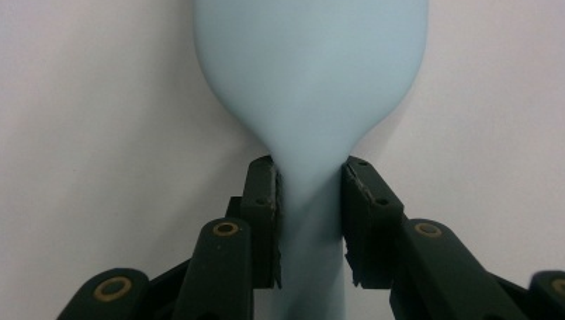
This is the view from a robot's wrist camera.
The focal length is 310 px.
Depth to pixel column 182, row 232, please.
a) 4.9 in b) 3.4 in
a)

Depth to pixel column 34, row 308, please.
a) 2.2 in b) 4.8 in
b)

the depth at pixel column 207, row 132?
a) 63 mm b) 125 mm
b)

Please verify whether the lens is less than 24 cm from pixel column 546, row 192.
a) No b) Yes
b)

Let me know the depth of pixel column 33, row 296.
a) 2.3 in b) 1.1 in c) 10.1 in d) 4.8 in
d)

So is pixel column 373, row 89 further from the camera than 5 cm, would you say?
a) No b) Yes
b)

